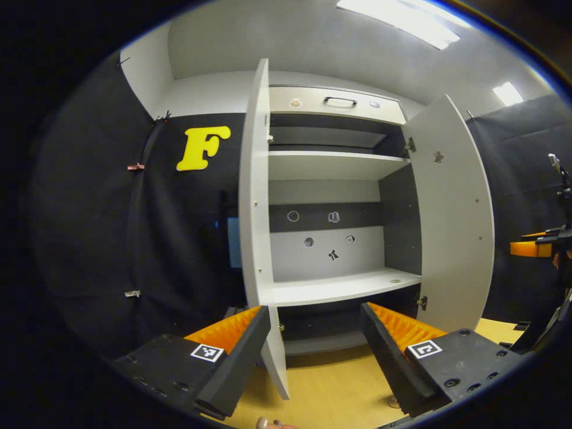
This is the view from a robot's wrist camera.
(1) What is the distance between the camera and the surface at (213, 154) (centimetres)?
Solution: 100.4 centimeters.
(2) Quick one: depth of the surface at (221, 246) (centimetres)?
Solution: 94.4 centimeters.
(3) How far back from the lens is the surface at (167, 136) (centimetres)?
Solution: 94.7 centimeters.
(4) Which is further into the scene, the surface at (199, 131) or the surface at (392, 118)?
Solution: The surface at (199, 131).
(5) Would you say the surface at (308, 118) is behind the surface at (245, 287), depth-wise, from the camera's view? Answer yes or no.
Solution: Yes.
